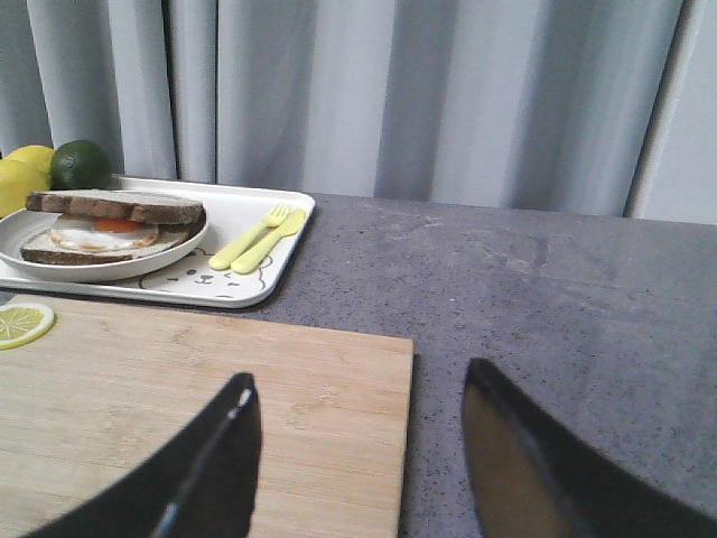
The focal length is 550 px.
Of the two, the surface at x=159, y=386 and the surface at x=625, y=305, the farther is the surface at x=625, y=305.
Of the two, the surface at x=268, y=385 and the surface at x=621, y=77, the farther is the surface at x=621, y=77.
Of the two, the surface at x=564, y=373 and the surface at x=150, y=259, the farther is the surface at x=150, y=259.
